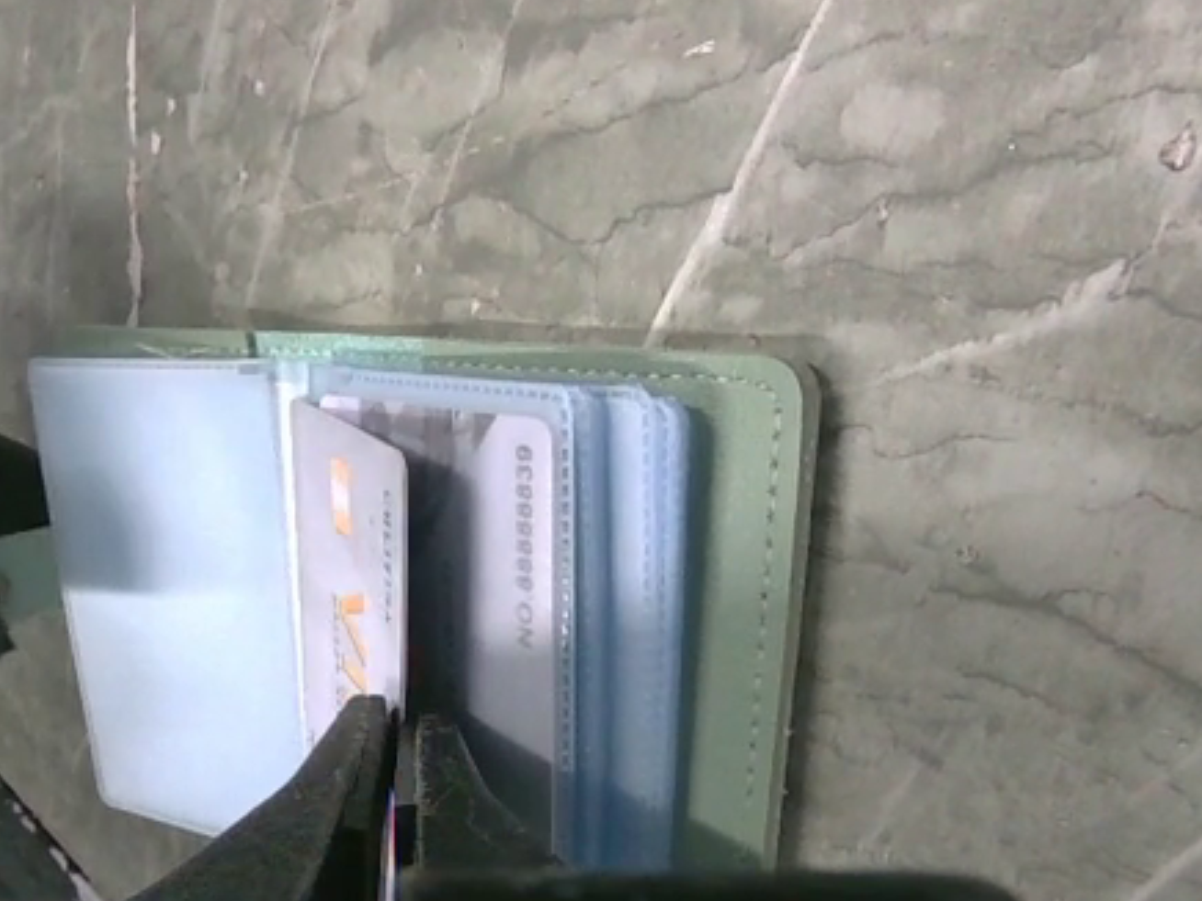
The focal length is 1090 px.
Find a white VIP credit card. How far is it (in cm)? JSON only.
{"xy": [483, 464], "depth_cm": 13.5}
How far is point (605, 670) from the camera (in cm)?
13.1
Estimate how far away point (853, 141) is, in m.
0.107
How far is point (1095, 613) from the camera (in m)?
0.099
